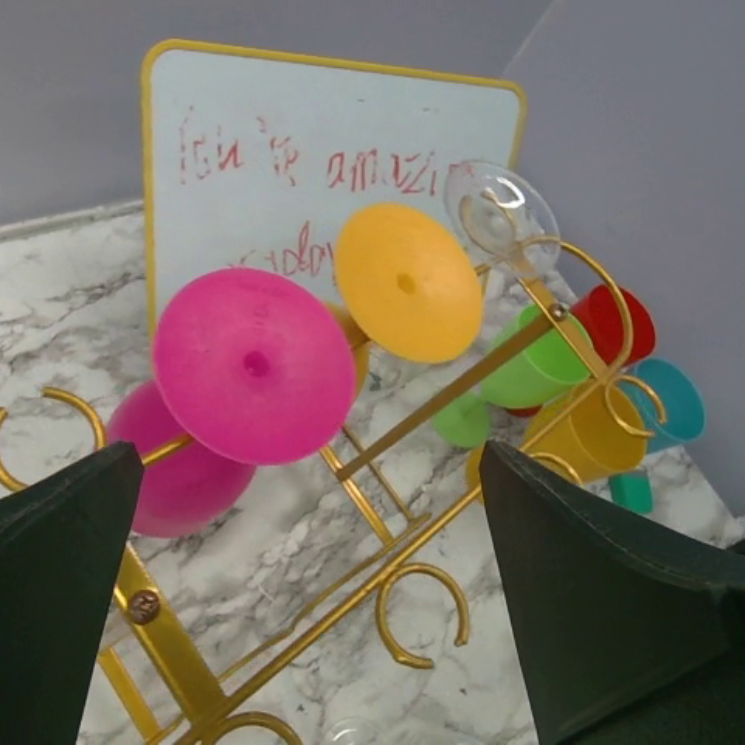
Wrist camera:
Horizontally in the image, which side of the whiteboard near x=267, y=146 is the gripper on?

right

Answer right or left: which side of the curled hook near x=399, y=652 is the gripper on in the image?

left

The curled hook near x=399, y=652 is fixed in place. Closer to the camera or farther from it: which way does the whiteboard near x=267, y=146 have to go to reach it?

closer

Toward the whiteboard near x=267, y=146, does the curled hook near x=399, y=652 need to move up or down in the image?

up

